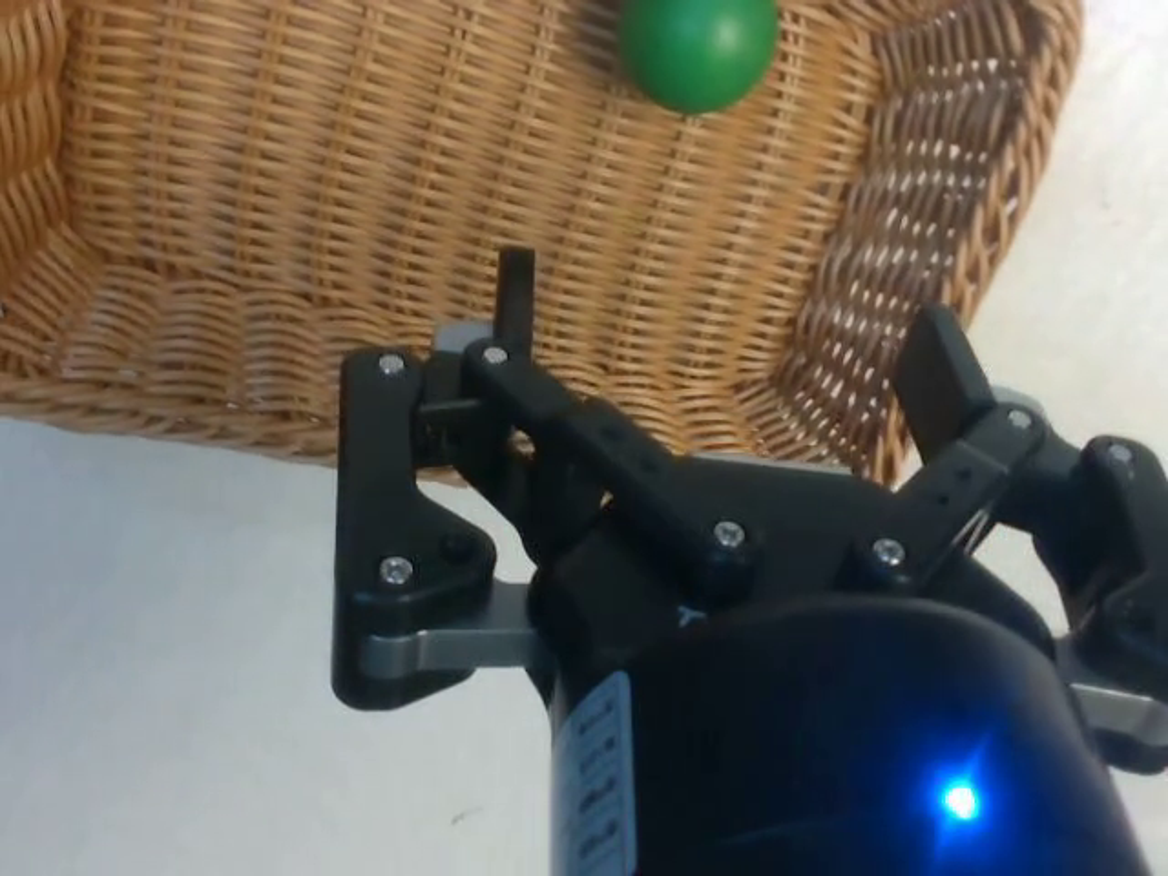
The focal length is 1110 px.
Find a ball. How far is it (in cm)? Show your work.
Position in the image: (698, 50)
Edges: (621, 57), (772, 57)
Apparent span = 772 - 621 = 151 px
Real span ≈ 4.2 cm
Distance = focal length × real span / apparent span = 1110 × 4.2 / 151 = 30.9 cm
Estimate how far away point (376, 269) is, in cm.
35.6
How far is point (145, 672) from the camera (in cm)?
43.8
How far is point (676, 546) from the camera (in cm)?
14.0
